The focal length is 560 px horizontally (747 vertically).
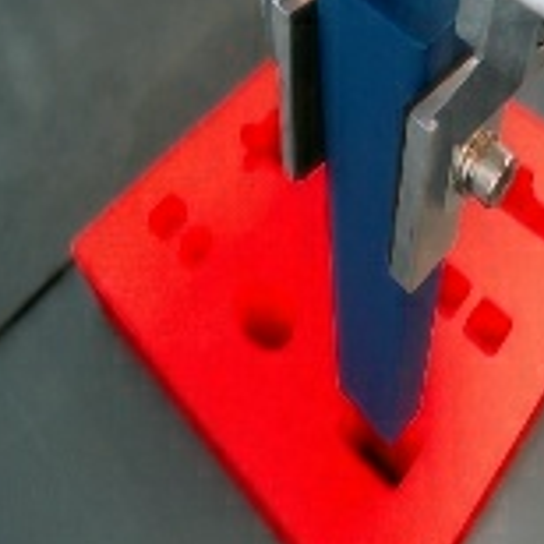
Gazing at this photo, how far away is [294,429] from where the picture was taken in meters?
0.251

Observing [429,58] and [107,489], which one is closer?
[429,58]

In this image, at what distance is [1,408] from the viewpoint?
33.7 centimetres

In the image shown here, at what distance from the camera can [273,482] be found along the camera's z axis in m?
0.241

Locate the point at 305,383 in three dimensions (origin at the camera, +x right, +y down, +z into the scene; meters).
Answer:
(0.016, 0.040, 0.262)

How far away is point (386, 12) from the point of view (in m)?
0.116

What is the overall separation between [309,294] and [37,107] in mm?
206

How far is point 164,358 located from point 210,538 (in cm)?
7.4

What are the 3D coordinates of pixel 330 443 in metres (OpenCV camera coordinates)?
(0.027, 0.058, 0.246)

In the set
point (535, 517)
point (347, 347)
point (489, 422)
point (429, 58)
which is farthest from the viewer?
point (535, 517)

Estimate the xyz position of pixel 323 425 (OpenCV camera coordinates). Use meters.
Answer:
(0.024, 0.053, 0.250)

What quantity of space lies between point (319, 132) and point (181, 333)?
150 millimetres

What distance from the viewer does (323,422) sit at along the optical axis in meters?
0.251

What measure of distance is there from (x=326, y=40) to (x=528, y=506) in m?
0.222

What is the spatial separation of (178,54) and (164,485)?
0.751ft

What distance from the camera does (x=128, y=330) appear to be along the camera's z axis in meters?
0.298

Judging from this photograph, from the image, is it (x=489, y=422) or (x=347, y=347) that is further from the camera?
(x=489, y=422)

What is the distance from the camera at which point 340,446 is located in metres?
0.244

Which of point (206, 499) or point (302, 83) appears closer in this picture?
point (302, 83)

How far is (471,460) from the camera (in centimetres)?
23.3

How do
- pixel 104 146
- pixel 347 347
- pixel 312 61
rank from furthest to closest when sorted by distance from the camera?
pixel 104 146 > pixel 347 347 > pixel 312 61

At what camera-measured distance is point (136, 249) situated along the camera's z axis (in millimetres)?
314

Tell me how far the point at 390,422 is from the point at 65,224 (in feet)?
0.829
